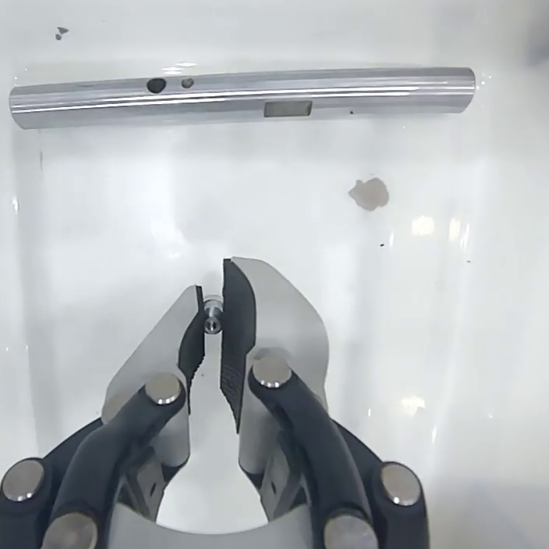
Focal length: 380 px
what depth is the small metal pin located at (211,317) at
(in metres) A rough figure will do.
0.12 metres

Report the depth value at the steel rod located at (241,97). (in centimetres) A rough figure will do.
13 centimetres

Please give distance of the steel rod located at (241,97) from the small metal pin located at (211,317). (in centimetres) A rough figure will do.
8 centimetres

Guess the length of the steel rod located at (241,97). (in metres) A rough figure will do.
0.17 metres

